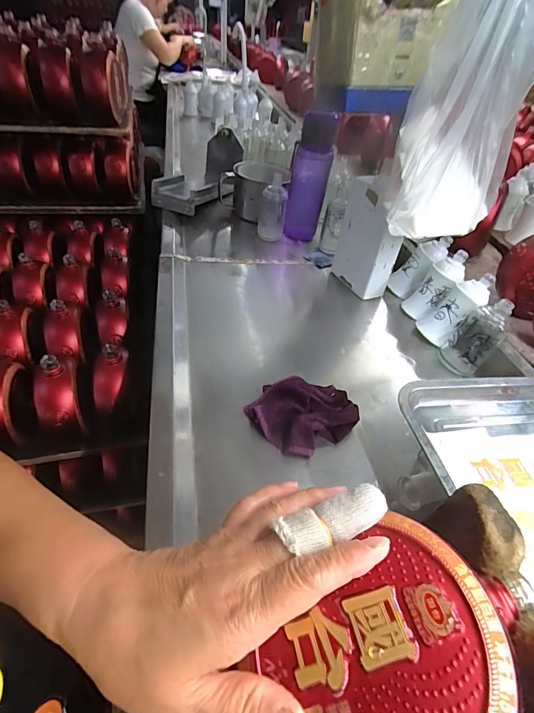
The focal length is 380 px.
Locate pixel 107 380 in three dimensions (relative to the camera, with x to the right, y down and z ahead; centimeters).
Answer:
(-26.0, 3.9, 62.3)

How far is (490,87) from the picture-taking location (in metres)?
0.41

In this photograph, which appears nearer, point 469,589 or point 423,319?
point 469,589

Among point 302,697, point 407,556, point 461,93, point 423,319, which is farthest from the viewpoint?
point 423,319

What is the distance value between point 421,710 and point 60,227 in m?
1.11

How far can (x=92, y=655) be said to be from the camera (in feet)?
0.59

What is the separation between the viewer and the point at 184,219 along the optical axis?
2.665 feet

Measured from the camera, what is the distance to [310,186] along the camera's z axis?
745 millimetres

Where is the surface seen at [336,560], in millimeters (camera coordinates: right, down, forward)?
(34, 100, 187)

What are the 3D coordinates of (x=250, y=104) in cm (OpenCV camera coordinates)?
(-6.2, -95.3, 144.5)

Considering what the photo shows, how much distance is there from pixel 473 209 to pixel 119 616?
1.884ft

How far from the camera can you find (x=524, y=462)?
375mm

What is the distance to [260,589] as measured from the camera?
182 mm

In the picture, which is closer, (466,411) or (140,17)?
(466,411)

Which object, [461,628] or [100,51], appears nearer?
[461,628]

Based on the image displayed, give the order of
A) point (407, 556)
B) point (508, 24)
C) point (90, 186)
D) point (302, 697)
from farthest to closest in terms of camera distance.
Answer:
point (90, 186), point (508, 24), point (407, 556), point (302, 697)

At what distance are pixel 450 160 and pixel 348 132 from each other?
88.9cm

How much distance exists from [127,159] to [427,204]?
79.9 cm

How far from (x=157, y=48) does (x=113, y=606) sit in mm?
2592

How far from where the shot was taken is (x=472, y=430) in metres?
0.40

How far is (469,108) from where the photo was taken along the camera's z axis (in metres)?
0.41

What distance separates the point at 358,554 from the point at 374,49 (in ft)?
1.89

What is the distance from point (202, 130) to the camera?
1368 mm
